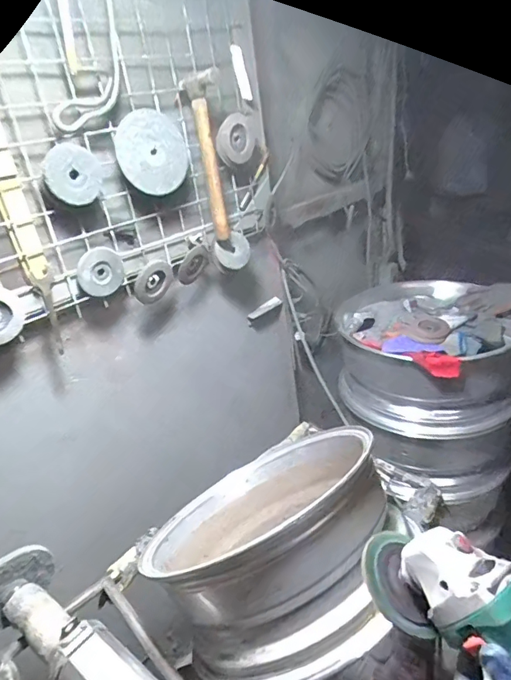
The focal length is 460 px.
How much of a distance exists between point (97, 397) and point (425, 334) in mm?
749

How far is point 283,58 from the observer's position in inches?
42.71

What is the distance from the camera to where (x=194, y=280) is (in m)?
0.989

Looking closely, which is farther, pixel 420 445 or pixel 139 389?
pixel 420 445

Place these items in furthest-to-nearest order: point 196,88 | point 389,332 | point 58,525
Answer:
point 389,332 > point 58,525 > point 196,88

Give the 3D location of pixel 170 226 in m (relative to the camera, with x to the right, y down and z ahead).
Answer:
(-0.165, -0.222, 0.897)

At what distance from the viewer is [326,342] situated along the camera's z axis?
1352 mm

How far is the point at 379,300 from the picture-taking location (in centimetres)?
136.5

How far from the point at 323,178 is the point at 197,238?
47.0cm

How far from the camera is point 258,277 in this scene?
3.573ft

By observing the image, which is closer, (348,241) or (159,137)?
(159,137)

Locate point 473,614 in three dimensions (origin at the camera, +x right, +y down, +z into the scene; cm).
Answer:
(17.6, 22.1, 37.0)

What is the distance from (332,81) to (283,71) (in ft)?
0.451

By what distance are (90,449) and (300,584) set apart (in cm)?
57.2

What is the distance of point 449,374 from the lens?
40.04 inches

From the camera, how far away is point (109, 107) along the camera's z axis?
30.25 inches

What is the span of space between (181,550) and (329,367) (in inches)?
28.00

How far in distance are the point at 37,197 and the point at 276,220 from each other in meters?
0.563

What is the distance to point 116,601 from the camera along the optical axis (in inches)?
30.07

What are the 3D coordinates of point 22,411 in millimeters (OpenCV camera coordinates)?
(-438, 135, 863)

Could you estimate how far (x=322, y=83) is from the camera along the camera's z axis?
3.702 feet

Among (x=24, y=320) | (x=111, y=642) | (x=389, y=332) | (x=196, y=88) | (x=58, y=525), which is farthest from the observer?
(x=389, y=332)
